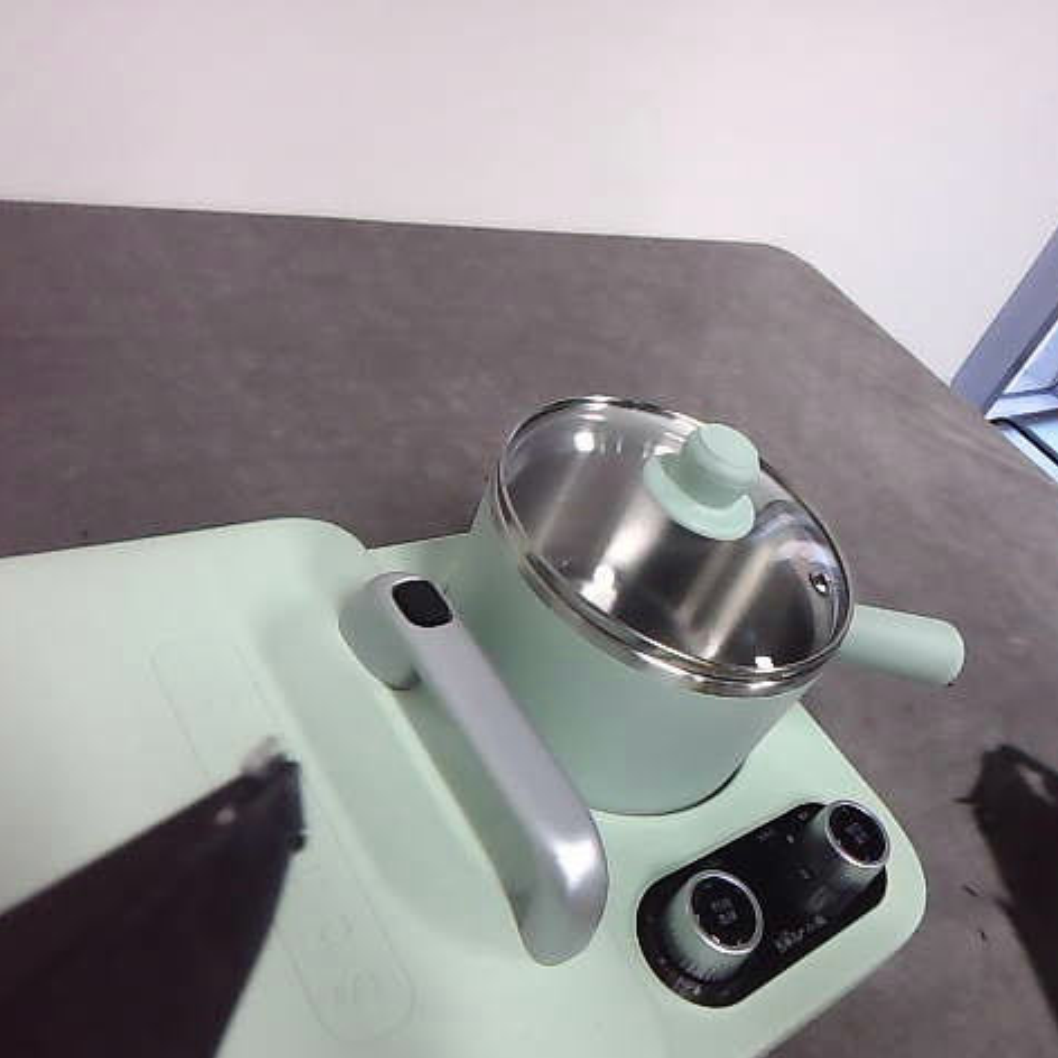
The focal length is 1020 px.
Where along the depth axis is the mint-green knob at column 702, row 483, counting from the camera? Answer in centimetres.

39 centimetres

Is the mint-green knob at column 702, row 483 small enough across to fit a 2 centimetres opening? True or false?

false

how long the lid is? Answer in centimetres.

15 centimetres

